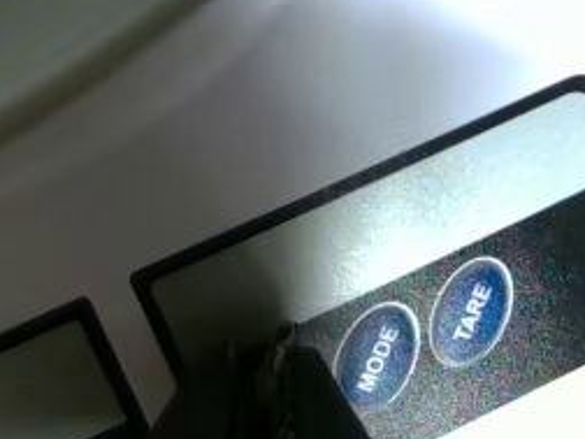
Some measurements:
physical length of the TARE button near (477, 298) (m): 0.015
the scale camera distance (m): 0.098
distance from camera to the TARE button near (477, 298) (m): 0.102
